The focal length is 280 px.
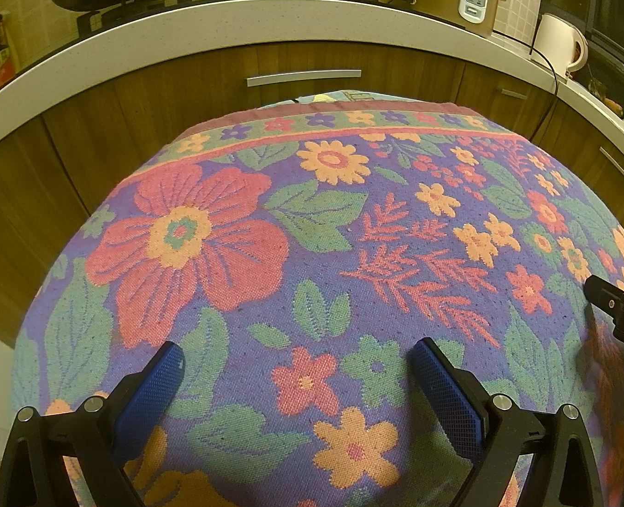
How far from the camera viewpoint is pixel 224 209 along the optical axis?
0.535 feet

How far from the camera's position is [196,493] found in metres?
0.072

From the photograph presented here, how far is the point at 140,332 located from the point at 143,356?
1.3 centimetres

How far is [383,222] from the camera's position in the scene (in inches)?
6.30

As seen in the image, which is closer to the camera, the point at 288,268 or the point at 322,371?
the point at 322,371

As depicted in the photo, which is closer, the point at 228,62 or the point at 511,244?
the point at 511,244

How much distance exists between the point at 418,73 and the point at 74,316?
0.475m

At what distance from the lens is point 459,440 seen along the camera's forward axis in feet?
0.217

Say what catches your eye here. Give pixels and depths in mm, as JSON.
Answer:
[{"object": "floral cloth", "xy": [322, 254], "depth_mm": 144}]

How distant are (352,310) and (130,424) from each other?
0.330 feet

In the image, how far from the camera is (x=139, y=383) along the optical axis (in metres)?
0.073

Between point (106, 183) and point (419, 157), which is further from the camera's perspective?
point (106, 183)

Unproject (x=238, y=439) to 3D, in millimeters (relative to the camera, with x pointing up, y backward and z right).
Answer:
(-71, -89, -28)

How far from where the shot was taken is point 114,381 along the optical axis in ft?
0.318

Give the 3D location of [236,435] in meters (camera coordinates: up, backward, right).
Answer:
(-0.070, -0.090, -0.028)

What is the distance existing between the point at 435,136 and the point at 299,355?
23.0 centimetres

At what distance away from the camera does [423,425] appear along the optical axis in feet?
0.307

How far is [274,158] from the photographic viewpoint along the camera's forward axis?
0.644ft
